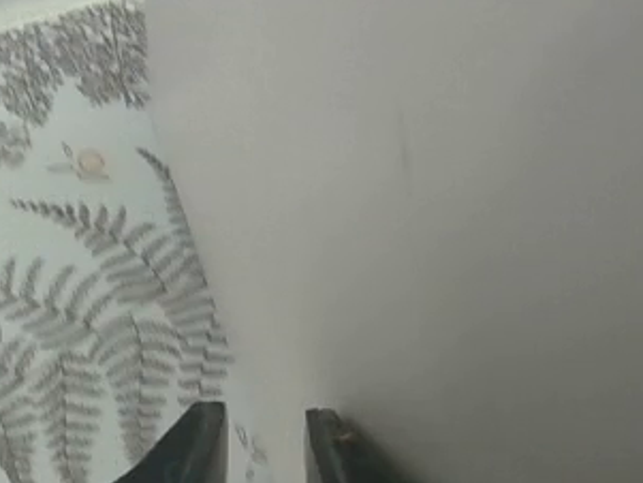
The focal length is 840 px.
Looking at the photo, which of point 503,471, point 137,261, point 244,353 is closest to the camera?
point 503,471

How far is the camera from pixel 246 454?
238 millimetres

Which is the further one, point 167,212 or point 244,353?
point 167,212

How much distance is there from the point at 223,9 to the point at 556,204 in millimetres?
105

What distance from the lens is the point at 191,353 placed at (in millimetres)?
247

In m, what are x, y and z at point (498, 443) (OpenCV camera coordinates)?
(0.024, 0.027, 0.111)

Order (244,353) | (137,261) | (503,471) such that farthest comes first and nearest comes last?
(137,261)
(244,353)
(503,471)

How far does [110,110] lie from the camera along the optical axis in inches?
10.84

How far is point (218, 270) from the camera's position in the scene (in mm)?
232

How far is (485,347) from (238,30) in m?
0.091

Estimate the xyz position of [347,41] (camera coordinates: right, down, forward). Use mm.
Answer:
(4, -29, 128)

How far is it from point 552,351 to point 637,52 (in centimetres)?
3.6

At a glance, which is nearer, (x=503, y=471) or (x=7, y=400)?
(x=503, y=471)

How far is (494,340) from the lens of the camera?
10.8 cm

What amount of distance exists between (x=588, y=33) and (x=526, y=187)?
0.77 inches

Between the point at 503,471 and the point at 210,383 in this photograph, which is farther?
the point at 210,383

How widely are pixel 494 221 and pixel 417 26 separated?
27 mm

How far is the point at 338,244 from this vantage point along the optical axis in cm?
14.5

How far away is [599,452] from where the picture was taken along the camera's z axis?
0.095 meters

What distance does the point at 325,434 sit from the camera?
0.125 meters

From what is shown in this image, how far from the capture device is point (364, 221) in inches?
5.29

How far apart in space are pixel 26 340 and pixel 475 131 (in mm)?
178

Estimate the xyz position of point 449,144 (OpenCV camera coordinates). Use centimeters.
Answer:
(1.6, -1.2, 10.9)
